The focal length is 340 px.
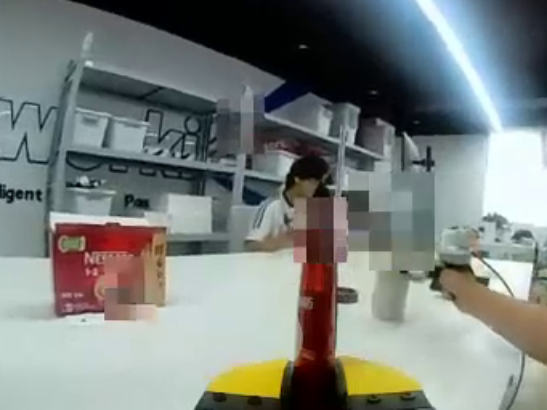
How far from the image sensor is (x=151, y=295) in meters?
0.656

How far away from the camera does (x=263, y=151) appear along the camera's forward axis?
3.642 metres

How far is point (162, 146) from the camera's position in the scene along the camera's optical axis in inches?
118.27

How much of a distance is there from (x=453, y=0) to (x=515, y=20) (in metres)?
0.669

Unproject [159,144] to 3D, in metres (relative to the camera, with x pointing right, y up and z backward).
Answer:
(-1.065, 0.546, -2.979)

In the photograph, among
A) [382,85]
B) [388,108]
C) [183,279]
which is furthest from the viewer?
[388,108]

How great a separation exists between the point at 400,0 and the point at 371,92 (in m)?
2.022

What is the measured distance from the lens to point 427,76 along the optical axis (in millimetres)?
3625

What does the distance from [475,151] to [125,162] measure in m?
5.049

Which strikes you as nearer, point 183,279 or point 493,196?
point 183,279

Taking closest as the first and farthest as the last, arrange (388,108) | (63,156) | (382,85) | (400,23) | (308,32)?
(63,156) < (400,23) < (308,32) < (382,85) < (388,108)

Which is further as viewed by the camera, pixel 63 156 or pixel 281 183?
pixel 281 183

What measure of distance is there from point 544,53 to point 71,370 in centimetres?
415.3

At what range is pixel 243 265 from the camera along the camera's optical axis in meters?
1.240

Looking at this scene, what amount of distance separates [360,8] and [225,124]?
1750mm

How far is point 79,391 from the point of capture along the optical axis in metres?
0.304

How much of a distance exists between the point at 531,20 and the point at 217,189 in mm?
3484

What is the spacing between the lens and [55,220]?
1.746ft

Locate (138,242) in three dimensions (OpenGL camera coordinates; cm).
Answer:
(-27.0, -7.4, -63.3)

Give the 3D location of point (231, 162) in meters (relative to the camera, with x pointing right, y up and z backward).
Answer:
(-0.405, 0.404, -3.218)

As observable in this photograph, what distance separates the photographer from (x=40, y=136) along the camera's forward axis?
217.9cm

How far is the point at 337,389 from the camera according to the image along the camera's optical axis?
8.3 cm

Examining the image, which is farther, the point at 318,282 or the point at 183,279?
the point at 183,279
